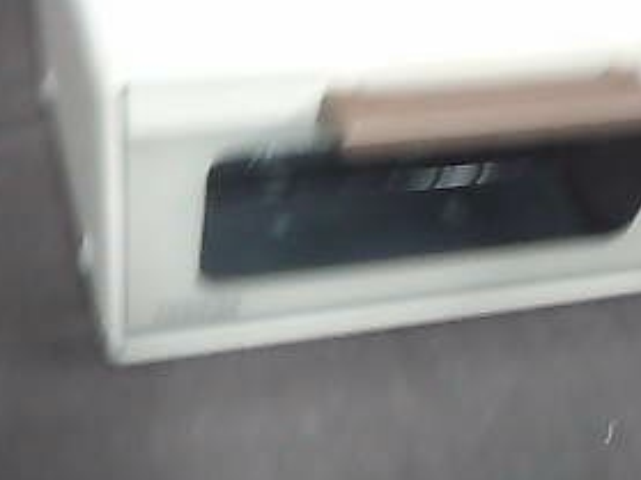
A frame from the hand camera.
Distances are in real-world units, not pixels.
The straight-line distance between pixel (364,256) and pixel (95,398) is fifteen centimetres.
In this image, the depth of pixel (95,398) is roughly fifty centimetres.
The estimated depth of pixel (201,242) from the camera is forty-five centimetres.
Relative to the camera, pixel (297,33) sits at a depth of forty centimetres.
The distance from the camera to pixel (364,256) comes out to forty-nine centimetres.
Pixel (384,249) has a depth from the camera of forty-nine centimetres.
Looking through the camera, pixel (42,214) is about fifty-seven centimetres away.
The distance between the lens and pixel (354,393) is fifty-three centimetres.
